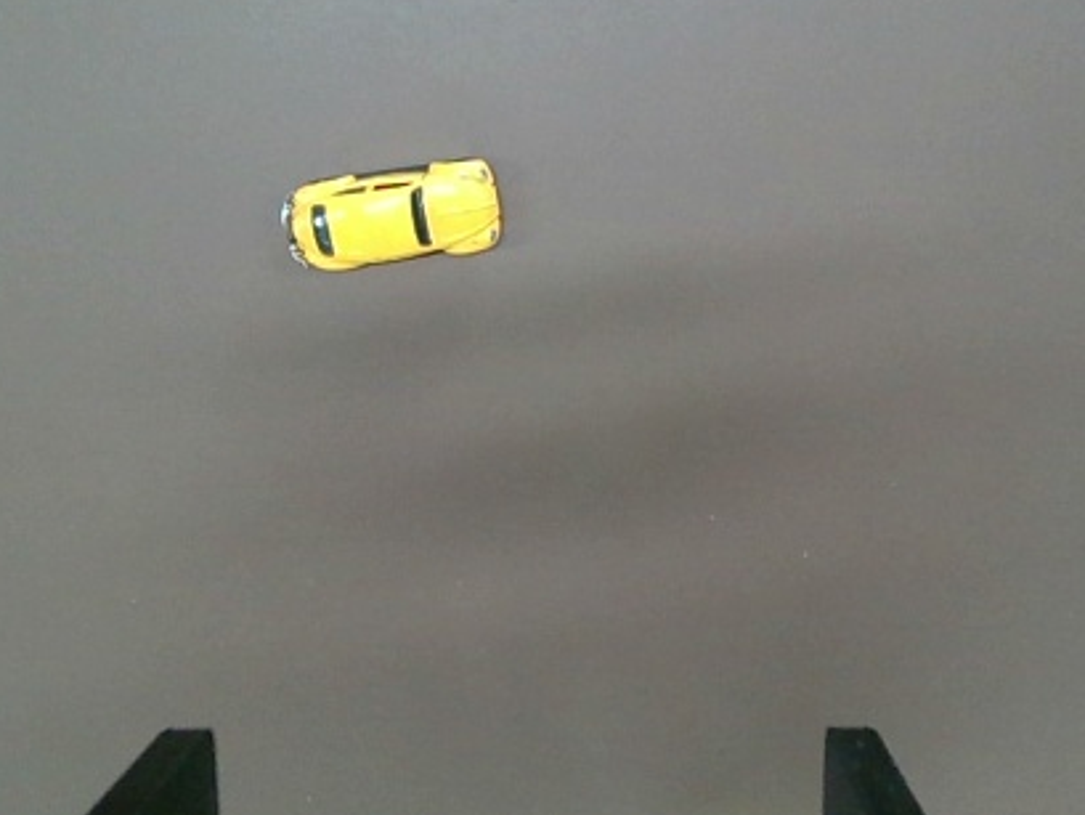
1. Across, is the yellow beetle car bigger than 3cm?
yep
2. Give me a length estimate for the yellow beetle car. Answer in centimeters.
Maybe 11.0cm.
